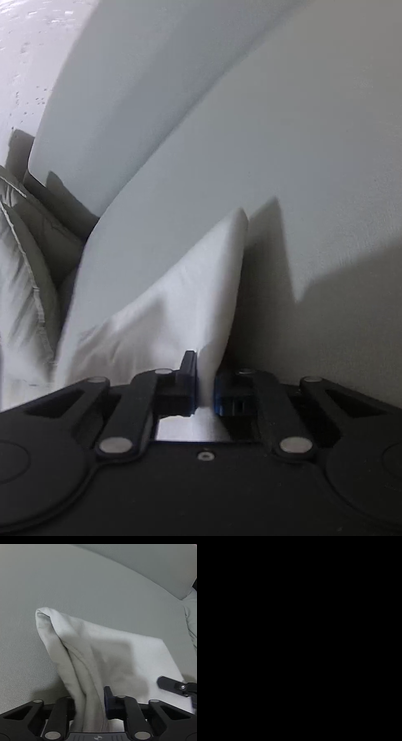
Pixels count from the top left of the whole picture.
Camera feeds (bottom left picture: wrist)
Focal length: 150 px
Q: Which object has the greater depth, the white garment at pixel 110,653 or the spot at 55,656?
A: white garment at pixel 110,653
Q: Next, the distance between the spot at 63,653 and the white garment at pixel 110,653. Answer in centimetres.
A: 6.4
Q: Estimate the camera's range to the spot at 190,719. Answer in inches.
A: 2.5
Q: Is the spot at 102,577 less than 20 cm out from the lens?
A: No
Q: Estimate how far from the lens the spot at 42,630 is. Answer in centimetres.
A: 15.6
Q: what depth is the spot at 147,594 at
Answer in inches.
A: 15.1
